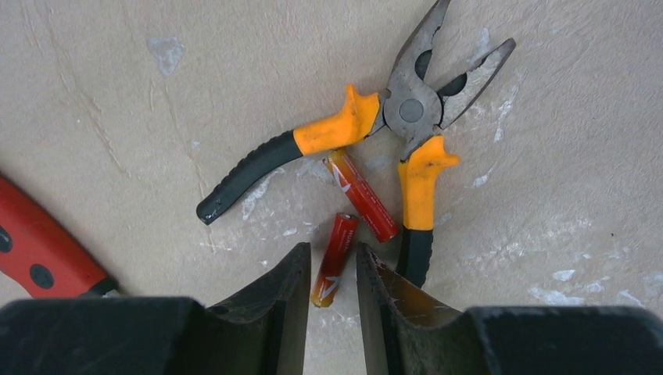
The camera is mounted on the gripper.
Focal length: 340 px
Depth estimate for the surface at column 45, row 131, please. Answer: 169 millimeters.
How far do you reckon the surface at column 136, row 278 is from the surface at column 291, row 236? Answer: 91 millimeters.
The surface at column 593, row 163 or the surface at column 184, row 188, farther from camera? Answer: The surface at column 184, row 188.
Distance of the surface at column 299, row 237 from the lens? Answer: 157 millimeters.
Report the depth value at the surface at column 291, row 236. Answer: 158 millimeters.
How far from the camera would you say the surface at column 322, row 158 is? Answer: 148 millimeters.
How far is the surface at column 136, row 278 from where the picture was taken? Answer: 178 millimeters.
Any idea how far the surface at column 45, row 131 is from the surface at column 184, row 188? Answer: 80 millimeters.
